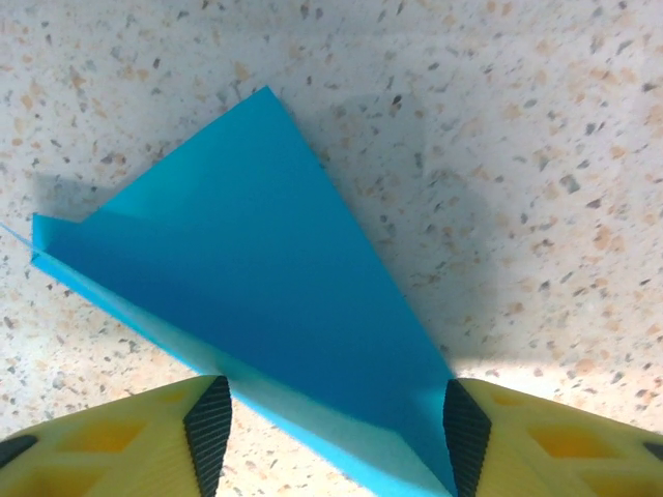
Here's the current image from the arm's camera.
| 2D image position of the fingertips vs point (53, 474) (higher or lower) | Higher |
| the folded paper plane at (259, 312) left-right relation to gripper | Left |
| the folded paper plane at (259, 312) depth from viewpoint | 4 inches |
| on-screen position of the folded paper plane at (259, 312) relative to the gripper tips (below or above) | Above |
